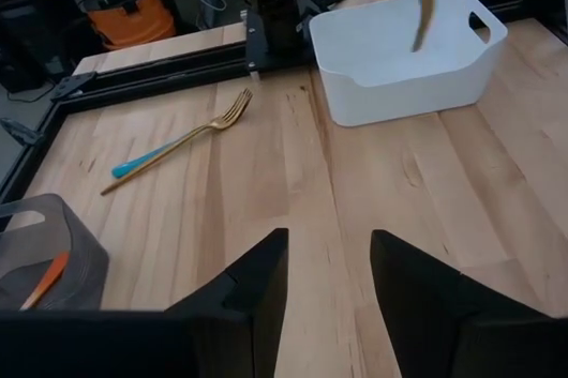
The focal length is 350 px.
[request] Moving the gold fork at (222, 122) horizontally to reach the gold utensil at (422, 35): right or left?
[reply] right
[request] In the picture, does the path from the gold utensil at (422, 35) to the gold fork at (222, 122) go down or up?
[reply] down
